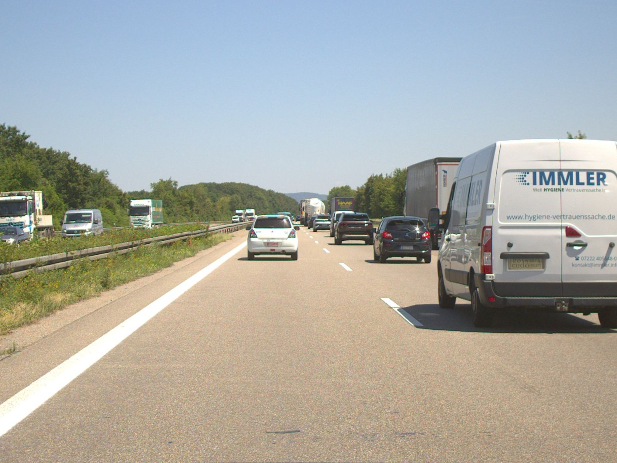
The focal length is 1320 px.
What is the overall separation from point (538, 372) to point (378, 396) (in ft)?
7.50

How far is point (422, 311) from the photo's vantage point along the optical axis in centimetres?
1966

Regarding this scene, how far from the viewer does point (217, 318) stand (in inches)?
728

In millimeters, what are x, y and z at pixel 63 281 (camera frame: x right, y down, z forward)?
(-4351, 873, 23385)

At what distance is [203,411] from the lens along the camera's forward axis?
32.7 feet

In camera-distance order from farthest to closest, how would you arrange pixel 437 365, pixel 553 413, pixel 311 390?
pixel 437 365
pixel 311 390
pixel 553 413

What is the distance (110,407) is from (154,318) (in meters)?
8.57

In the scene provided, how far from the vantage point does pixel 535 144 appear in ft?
51.9

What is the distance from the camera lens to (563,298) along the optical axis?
15.7m

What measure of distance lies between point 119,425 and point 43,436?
23.6 inches

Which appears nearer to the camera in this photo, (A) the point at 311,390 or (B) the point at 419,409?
(B) the point at 419,409

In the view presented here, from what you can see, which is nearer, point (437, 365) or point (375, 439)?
point (375, 439)

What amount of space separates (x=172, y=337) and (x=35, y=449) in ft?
24.4

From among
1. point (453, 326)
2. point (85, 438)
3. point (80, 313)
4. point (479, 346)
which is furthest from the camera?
point (80, 313)

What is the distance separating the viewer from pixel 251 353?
46.2ft

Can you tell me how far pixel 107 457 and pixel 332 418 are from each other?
2171mm

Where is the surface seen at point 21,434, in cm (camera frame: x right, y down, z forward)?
(-193, 135, 885)

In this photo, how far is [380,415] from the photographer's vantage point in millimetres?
9822

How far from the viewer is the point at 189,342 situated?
15.1 m

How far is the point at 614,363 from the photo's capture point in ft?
43.6

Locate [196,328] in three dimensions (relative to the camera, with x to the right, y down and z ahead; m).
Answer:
(-1.44, 1.23, 16.99)

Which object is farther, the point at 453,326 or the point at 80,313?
the point at 80,313

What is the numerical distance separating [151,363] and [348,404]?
3.38 m
